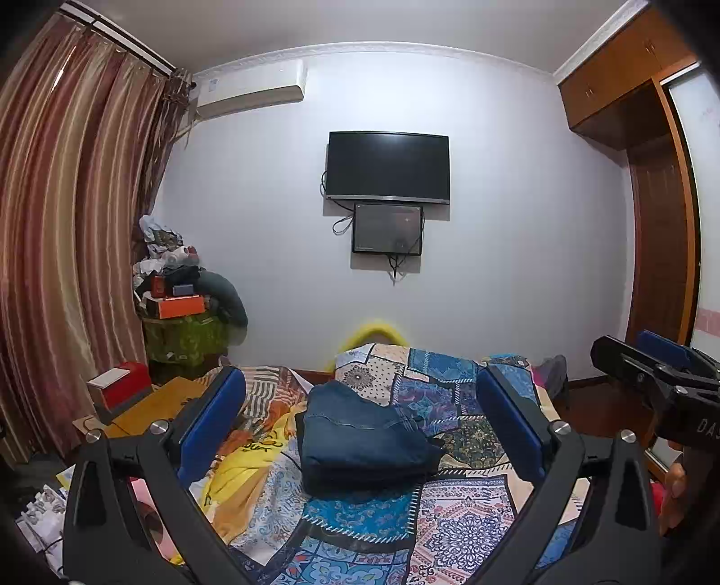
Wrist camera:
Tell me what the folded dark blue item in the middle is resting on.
It is resting on a colourful patterned cover.
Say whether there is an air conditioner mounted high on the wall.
Yes, there is.
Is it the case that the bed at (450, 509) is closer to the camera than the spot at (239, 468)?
yep
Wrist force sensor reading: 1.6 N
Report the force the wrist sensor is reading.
1.6 N
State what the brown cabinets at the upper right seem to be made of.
They seem to be made of wood.
